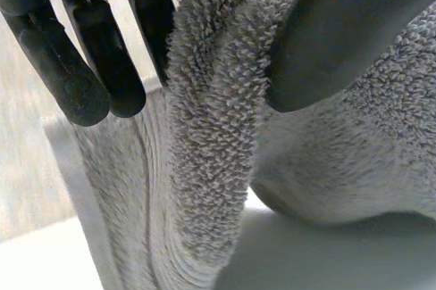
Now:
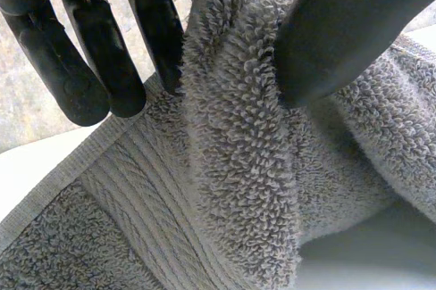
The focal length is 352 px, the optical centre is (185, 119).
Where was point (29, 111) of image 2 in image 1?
out of view
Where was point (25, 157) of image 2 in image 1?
out of view
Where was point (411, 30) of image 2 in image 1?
hidden
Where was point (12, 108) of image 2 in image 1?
out of view
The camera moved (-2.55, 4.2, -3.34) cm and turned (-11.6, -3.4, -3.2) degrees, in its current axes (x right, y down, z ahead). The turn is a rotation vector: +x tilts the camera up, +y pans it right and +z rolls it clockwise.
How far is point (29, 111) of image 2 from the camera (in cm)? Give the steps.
In image 1: out of view, so can't triangulate
Depth by eye ~ 63.7 cm
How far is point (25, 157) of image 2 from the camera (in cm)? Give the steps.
In image 1: out of view, so can't triangulate
Depth by eye ~ 58.4 cm
